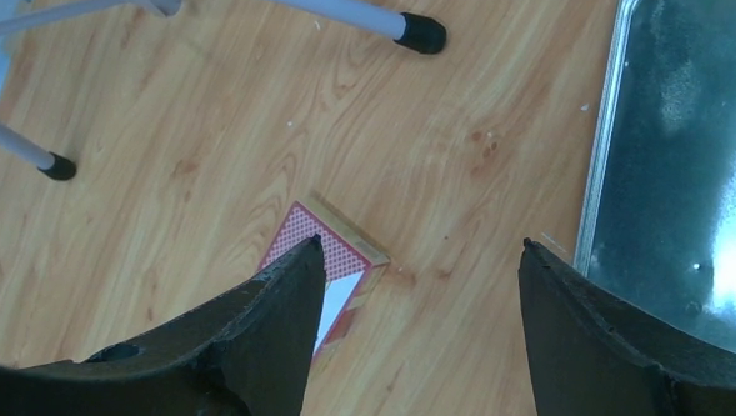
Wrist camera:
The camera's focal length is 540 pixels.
Which one is less deep in the scene, point (258, 114) or point (271, 346)? Return JSON.
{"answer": "point (271, 346)"}
please estimate depth for point (375, 204)
Answer in inches. A rough figure will do. Return JSON.
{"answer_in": 13}
Which object has the greater depth, point (541, 332) or point (402, 372)? Return JSON.
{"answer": "point (402, 372)"}
Depth to point (66, 78), please. Answer in inches. A rough figure will do. Return JSON.
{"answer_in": 19}
i need the depth for point (447, 209)
Answer in inches. A rough figure will do. Return JSON.
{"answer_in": 12}
how far is point (541, 332) from point (271, 346) in real life
Answer in inches. A rough figure will do. Return JSON.
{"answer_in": 2}
Taking depth into account, what's the distance between point (258, 114) and point (375, 204), in inches? A rough figure will do. Return JSON.
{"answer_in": 4}
